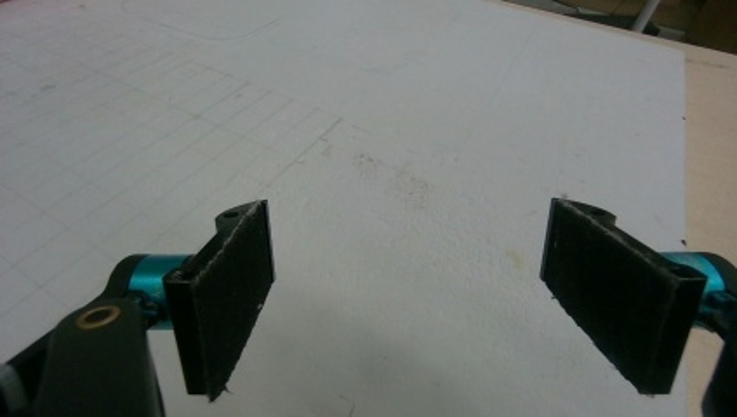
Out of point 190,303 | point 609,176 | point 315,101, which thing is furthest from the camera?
point 315,101

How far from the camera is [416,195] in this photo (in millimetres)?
199

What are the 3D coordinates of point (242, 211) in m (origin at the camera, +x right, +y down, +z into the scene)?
(-0.031, 0.001, 0.092)

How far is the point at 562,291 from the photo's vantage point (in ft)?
0.31

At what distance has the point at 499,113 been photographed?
25.3 cm

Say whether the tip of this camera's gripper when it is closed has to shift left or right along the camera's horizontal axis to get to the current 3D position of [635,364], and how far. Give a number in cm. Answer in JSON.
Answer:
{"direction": "right", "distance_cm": 4.2}

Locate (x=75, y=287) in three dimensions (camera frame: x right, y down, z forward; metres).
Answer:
(-0.121, 0.033, 0.155)

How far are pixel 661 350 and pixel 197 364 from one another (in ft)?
0.27

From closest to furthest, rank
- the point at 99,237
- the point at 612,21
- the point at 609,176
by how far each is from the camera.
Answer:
the point at 99,237 < the point at 609,176 < the point at 612,21

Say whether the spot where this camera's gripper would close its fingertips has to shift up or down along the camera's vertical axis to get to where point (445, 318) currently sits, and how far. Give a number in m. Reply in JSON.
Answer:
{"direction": "down", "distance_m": 0.038}

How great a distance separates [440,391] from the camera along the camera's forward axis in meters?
0.13

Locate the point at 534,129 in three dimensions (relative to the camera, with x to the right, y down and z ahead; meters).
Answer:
(0.107, -0.051, 0.243)

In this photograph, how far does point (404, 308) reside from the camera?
0.510 ft

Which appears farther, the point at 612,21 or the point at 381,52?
the point at 612,21

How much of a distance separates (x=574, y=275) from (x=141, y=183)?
0.657ft

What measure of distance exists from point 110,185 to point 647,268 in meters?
0.23

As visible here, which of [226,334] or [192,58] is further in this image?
[192,58]

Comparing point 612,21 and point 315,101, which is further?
point 612,21

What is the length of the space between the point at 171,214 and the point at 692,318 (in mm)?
193

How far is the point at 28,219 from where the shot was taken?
0.582ft

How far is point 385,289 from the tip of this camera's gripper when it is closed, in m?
0.06

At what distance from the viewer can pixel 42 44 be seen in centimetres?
29.2

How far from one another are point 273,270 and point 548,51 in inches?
12.49

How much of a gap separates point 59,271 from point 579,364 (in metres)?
0.21

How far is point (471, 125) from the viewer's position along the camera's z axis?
0.24m

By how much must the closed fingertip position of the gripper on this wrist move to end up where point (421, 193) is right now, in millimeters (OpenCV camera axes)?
(19, -14, 87)

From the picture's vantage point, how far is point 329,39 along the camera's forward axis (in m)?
0.32
